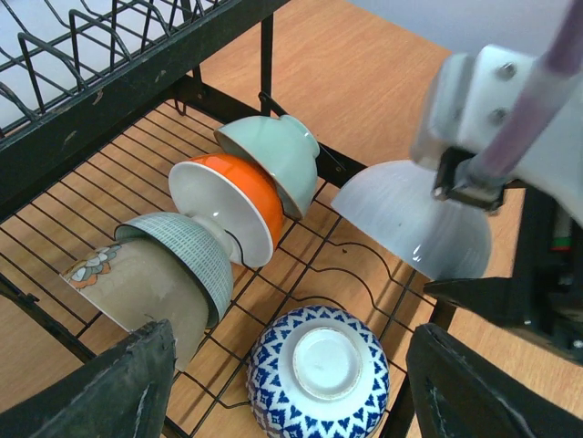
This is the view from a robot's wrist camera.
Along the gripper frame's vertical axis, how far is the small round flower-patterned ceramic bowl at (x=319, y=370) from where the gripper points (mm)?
Down by 131 mm.
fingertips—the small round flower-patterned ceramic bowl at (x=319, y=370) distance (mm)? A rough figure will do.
Approximately 169 mm.
